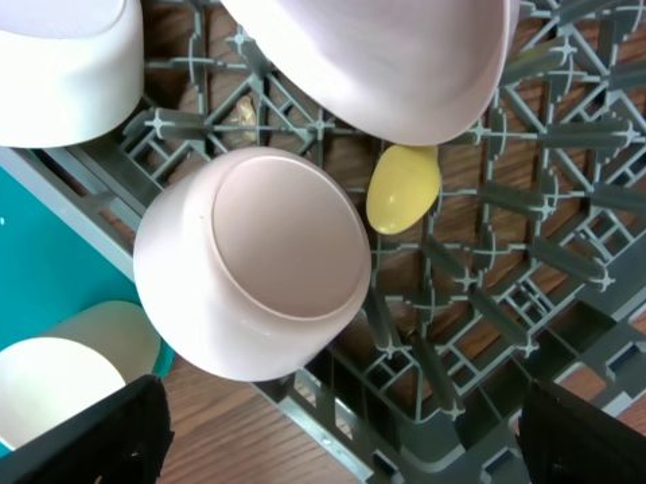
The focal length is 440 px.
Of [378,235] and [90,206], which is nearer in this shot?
[90,206]

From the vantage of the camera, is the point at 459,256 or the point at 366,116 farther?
the point at 459,256

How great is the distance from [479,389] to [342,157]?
0.637ft

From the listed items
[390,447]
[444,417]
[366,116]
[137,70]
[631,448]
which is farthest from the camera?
[444,417]

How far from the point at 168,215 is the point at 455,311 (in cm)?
21.9

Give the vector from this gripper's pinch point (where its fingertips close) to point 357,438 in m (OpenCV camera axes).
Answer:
(0.016, 0.082, 0.162)

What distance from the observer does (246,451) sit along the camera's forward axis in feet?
1.139

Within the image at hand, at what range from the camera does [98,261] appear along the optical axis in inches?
12.17

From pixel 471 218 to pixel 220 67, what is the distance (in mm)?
195

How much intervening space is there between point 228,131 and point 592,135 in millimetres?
222

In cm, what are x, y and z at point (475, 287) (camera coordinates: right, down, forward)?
(10.9, 3.2, 30.7)

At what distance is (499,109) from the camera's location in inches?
10.82

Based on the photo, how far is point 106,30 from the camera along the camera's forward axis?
200mm

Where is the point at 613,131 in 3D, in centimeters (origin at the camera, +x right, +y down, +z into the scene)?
(15.8, -6.0, 22.8)

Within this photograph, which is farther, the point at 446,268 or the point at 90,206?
the point at 446,268

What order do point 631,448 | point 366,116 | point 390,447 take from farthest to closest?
point 390,447
point 366,116
point 631,448

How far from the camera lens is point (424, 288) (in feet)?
1.024

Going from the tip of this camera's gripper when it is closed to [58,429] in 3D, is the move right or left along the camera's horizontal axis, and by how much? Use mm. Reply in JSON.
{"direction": "left", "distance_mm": 46}

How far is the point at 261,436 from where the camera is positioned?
0.345 meters

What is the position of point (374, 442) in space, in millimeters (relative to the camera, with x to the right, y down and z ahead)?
(32, 124, 267)

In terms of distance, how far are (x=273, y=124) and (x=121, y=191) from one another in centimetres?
10.1

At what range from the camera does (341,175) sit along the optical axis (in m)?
0.292

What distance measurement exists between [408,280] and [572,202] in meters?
0.128

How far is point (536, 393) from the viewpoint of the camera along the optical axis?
87mm

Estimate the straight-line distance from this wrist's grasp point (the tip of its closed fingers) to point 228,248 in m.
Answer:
0.104

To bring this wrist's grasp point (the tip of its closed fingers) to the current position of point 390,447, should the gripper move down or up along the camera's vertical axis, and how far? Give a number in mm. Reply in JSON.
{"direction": "down", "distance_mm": 97}

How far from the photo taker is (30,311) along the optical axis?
0.315 m
